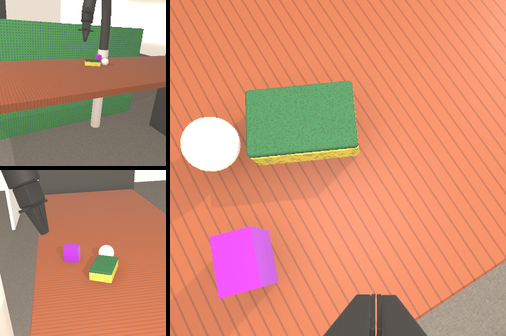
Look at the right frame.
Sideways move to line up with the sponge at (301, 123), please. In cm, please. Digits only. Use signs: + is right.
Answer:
-6
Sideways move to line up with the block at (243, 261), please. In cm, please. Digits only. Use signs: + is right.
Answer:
-9
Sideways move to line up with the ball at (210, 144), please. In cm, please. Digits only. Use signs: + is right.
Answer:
-12
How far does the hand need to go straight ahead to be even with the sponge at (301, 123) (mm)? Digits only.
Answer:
120
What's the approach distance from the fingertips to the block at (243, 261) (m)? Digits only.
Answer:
0.07
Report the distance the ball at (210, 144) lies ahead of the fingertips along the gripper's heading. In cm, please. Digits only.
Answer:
10
